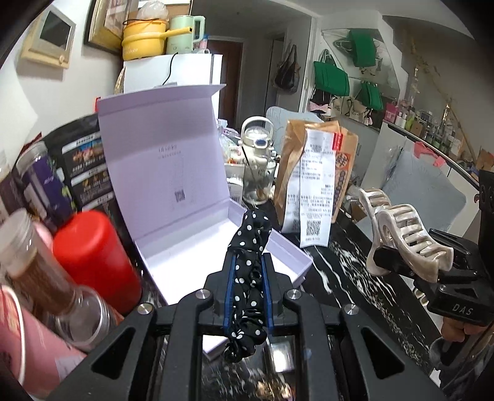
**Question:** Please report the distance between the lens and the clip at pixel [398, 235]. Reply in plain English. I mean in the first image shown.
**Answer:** Approximately 106mm.

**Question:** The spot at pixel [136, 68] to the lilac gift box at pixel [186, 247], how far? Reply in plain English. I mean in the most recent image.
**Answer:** Around 886mm.

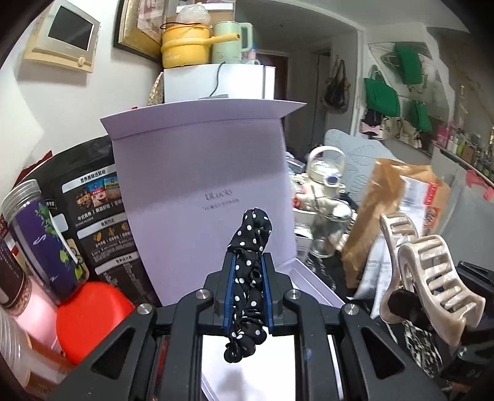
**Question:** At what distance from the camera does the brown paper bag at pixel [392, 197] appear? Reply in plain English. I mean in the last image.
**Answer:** It's roughly 221mm from the lens.

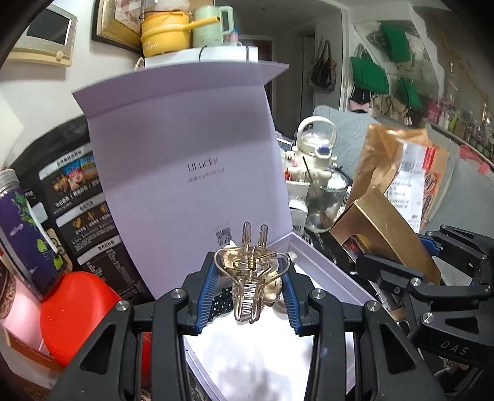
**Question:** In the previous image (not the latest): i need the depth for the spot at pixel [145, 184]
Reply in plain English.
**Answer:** It's 183mm away.

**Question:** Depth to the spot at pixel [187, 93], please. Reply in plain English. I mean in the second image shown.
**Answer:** I'd say 698mm.

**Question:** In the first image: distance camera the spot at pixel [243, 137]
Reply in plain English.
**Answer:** 529mm, roughly.

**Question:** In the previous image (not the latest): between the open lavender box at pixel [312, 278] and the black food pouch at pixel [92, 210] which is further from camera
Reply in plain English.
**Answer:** It's the open lavender box.

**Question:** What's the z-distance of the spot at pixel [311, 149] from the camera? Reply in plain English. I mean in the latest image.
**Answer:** I'd estimate 381mm.

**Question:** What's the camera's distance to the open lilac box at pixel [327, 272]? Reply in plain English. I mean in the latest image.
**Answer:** About 252mm from the camera.

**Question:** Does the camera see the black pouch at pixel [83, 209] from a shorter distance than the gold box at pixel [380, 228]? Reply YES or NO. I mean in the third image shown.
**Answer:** NO

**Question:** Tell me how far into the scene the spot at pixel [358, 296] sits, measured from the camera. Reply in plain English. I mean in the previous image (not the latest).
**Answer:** 265mm or so.

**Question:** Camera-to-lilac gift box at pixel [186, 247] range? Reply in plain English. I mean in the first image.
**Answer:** Somewhere near 362mm.

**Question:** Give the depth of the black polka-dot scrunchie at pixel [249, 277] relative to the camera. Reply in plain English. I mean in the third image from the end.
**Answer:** 105mm from the camera.

